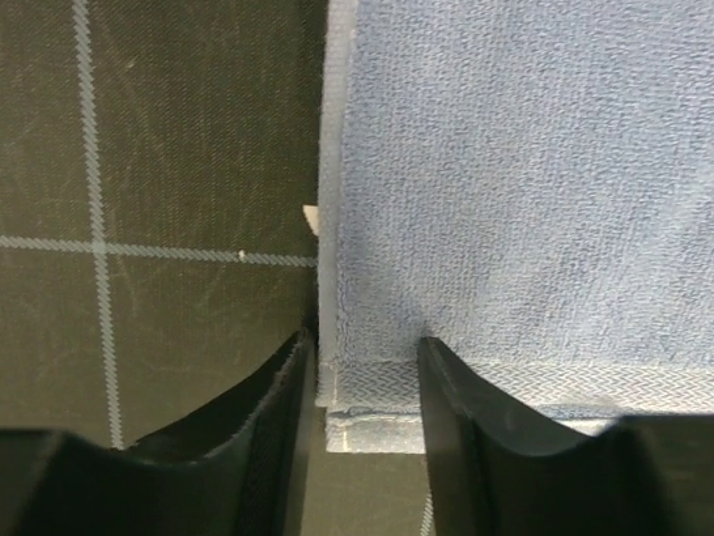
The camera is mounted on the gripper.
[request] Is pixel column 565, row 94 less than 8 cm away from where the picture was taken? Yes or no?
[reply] No.
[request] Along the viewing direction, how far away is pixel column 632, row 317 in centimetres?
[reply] ~15.1 cm.
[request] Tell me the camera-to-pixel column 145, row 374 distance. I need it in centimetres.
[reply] ~15.3 cm.
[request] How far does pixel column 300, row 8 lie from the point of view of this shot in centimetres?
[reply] ~12.3 cm.
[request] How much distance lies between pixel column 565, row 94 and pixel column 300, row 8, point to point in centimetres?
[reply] ~7.0 cm.
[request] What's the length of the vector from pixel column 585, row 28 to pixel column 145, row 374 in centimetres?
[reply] ~15.3 cm.
